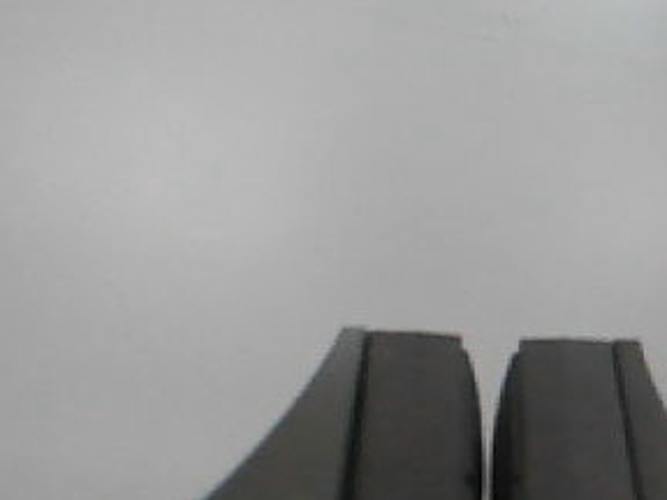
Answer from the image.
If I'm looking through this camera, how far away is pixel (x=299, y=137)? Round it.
137 cm
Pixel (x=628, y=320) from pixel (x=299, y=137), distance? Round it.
44 cm
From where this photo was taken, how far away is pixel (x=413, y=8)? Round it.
152 cm
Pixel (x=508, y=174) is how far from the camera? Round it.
138 cm
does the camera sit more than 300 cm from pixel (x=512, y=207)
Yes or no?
No
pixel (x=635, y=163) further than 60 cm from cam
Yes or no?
Yes
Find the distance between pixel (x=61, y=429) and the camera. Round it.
114 cm
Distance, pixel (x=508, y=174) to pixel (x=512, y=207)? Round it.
5 cm
